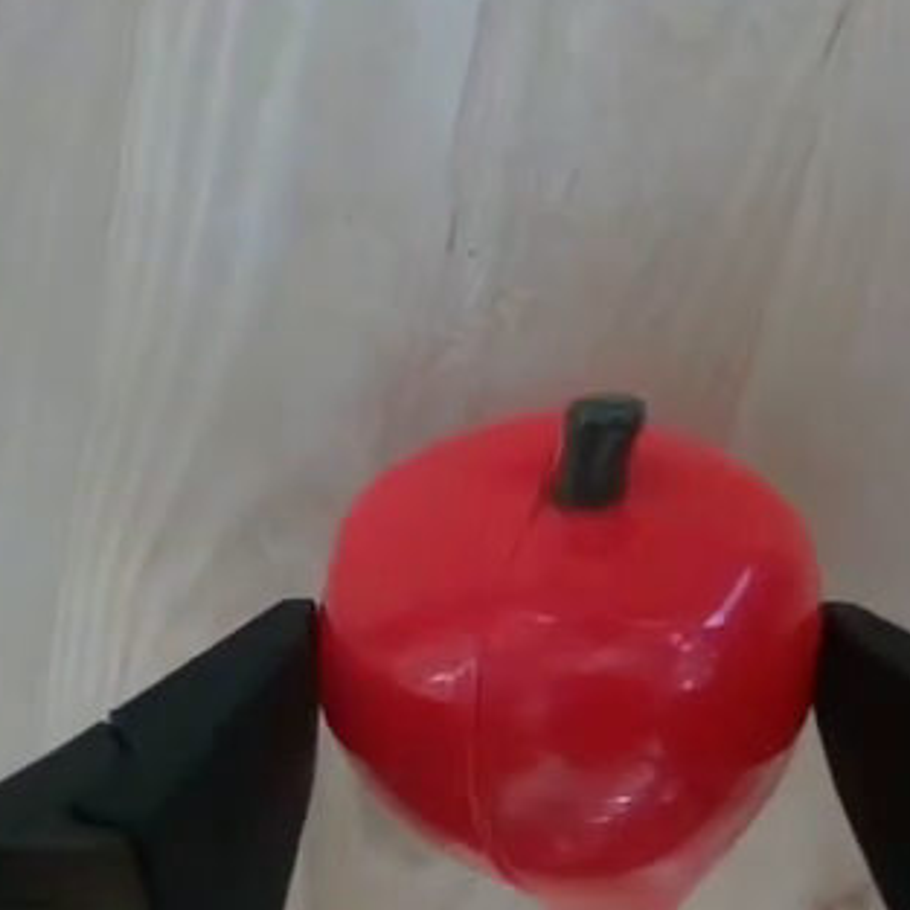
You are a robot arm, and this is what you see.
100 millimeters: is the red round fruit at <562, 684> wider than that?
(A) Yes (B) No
B

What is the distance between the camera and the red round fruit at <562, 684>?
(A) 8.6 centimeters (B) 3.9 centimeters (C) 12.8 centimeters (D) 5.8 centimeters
A

